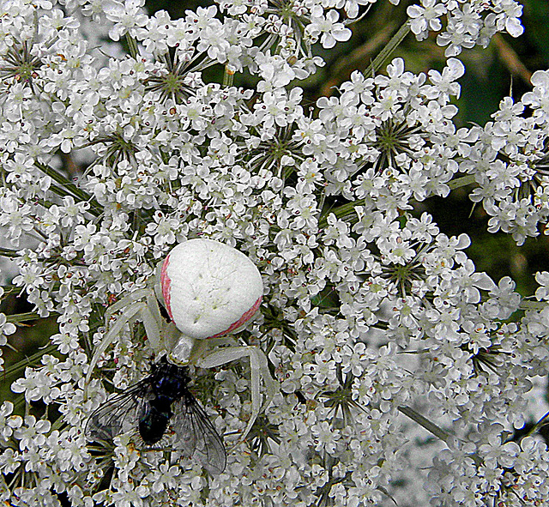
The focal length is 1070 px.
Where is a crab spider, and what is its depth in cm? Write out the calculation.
Location: (198, 312)
Opposite edges: (136, 290), (275, 383)
Size in pixels = √((275 - 136)² + (383 - 290)²) = 167 px
Actual size ≈ 1.1 cm
Distance = focal length · actual size / size in pixels = 1070 · 1.1 / 167 = 7.0 cm
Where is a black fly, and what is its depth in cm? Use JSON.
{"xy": [159, 415], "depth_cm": 7.3}
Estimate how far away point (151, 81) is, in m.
0.076
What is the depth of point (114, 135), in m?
0.077
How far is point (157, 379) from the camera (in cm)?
7.4
